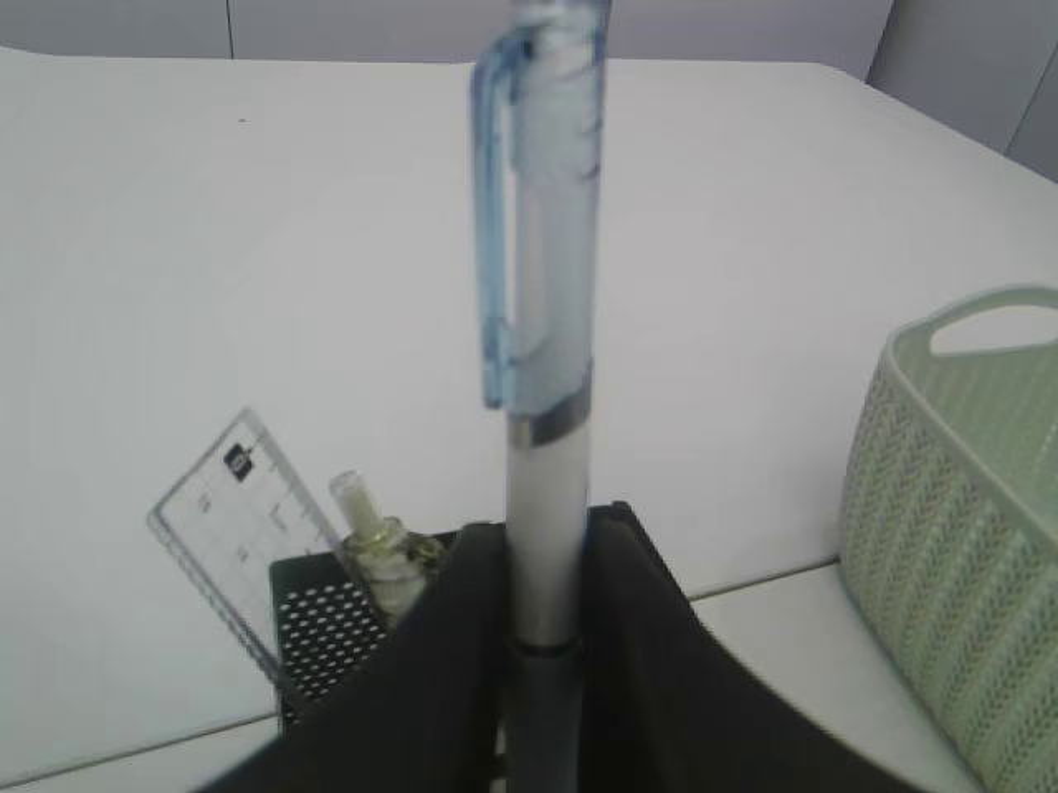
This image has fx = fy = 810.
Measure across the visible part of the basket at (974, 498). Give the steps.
True span ≈ 13.7 cm
Edges: (948, 308), (948, 739)
Apparent span = 739 - 308 = 431 px
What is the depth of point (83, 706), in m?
0.22
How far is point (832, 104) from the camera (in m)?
0.77
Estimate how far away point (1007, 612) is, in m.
0.21
